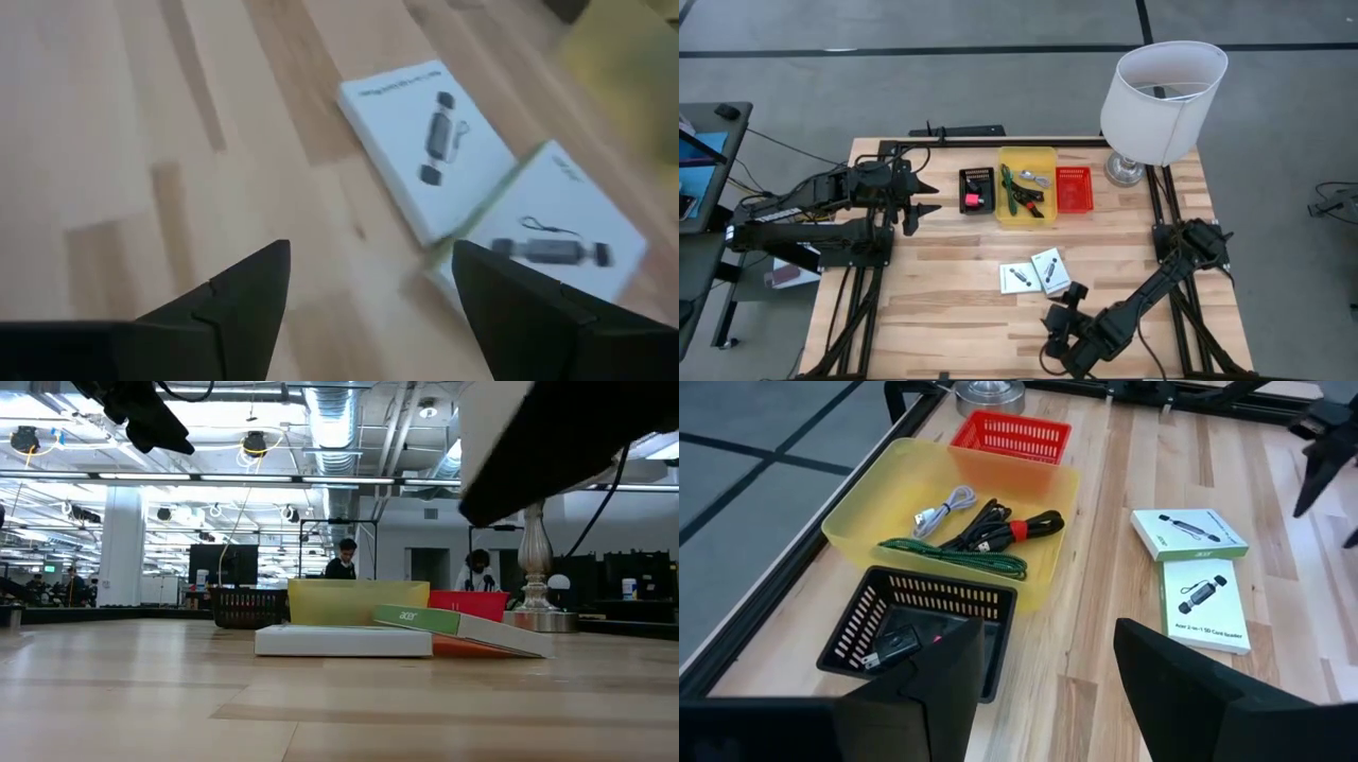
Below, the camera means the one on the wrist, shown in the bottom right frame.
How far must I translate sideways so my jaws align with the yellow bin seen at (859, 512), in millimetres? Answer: Left 205 mm.
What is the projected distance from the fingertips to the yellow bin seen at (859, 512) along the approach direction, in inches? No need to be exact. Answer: 12 in.
